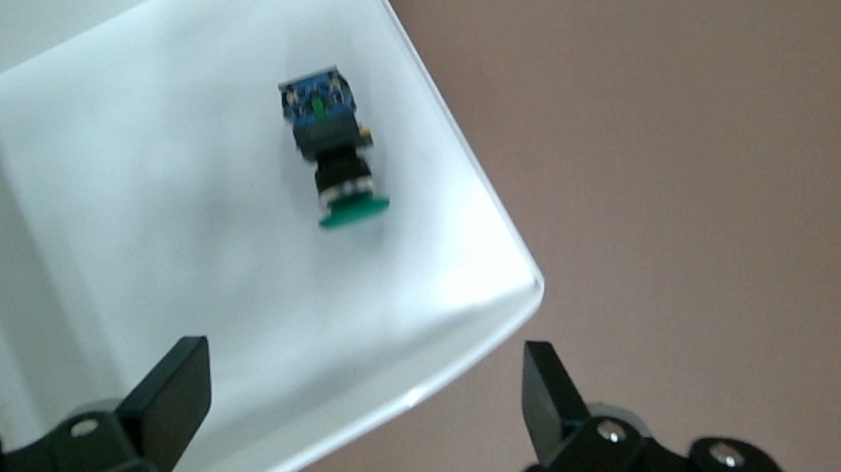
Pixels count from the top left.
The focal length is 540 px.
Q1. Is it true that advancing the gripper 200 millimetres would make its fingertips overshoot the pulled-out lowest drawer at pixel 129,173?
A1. yes

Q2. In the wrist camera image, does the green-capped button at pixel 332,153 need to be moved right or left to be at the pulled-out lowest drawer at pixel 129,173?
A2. left

